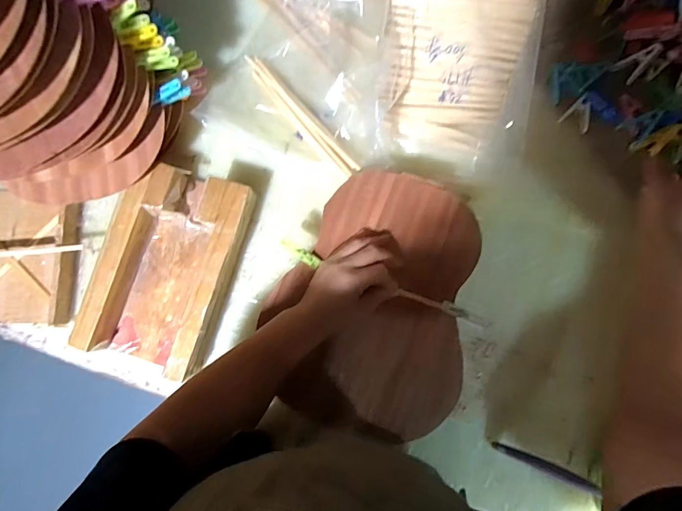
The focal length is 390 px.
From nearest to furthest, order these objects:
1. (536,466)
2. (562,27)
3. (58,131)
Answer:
(58,131)
(536,466)
(562,27)

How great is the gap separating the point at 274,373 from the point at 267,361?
0.014m

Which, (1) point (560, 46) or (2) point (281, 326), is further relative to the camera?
(1) point (560, 46)

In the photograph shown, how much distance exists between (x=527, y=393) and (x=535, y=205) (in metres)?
0.250

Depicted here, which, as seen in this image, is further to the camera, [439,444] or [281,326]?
[439,444]

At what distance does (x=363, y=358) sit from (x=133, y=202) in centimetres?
36.6

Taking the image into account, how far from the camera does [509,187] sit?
55.7 cm

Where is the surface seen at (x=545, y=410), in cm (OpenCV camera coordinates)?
(26.1, 20.1, 53.3)

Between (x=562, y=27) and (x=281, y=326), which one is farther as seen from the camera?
(x=562, y=27)

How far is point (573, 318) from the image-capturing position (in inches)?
21.69

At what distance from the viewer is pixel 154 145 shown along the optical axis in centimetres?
47.9

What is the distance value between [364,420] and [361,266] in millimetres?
189

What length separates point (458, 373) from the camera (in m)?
0.467

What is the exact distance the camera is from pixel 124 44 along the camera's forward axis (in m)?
0.405

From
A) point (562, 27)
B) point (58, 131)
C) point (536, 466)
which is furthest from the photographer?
point (562, 27)

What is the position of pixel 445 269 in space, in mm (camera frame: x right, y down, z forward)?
(124, 17, 486)

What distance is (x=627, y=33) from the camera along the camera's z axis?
0.585 metres

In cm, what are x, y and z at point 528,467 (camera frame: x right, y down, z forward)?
(23.6, 27.3, 52.5)

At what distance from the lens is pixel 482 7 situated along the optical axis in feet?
1.660

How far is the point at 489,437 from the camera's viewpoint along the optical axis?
527mm

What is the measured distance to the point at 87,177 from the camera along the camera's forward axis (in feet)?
1.541

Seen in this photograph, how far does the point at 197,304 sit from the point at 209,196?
144mm

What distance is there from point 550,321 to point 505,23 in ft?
1.272
